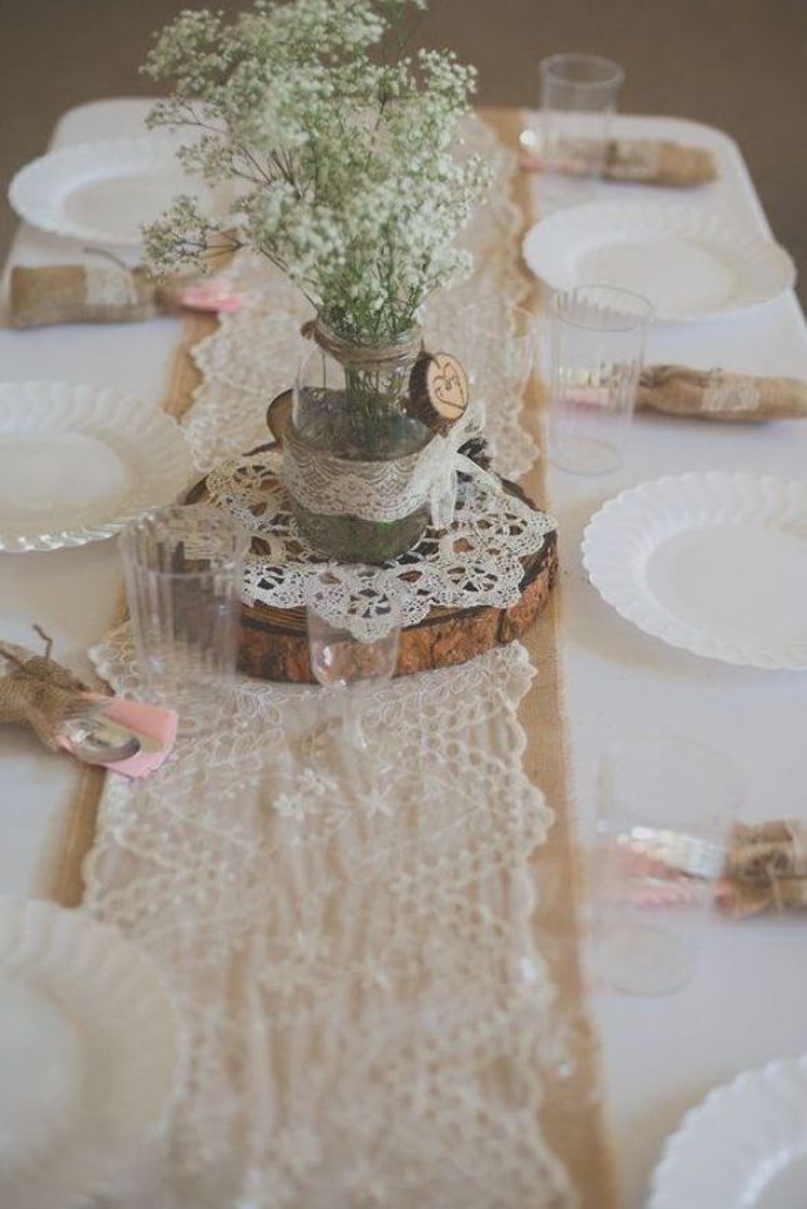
**Question:** Find the distance between the white dinner plate seen at <659, 257> and the wooden tree slice slab seen at <418, 641>. Measure in feet.
**Answer:** about 2.4 ft

**Question:** What depth does the camera see the rolled napkin seen at <106, 296> at, in feet?
**Answer:** about 6.5 ft

**Question:** Distance of the white dinner plate seen at <659, 257> from the lens, in feet?
**Answer:** about 7.0 ft

**Question:** Estimate the distance from the camera to the clear drinking glass seen at <657, 858>. Measure in feet.
**Answer:** about 4.5 ft

**Question:** Give me the range from the camera to the white lace doily seen at <406, 578>. Measure in feet.
**Answer:** about 5.2 ft

**Question:** please estimate depth for the wooden tree slice slab
Measure in feet.
**Answer:** about 5.1 ft

**Question:** dist the clear drinking glass seen at <657, 858> to the glass mason jar seen at <355, 449>, in feet?
**Answer:** about 1.2 ft

**Question:** What's the distance to the glass mason jar from the camera position, in feet?
**Answer:** about 5.1 ft

